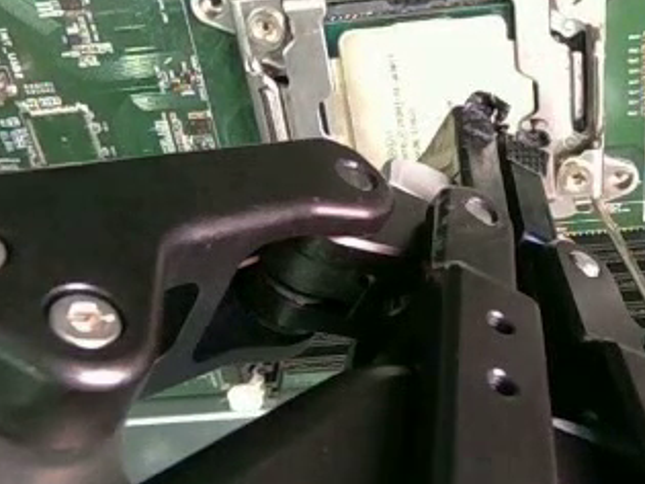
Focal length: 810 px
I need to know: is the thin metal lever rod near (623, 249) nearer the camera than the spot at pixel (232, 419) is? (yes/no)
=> yes
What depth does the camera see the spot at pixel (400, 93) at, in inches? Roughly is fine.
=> 7 in
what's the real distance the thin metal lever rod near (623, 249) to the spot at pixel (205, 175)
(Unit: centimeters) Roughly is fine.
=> 12 cm
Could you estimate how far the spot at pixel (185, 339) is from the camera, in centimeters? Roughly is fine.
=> 10 cm
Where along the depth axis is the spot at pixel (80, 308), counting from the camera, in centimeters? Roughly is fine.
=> 8 cm
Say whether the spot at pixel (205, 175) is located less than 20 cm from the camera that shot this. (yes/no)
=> yes
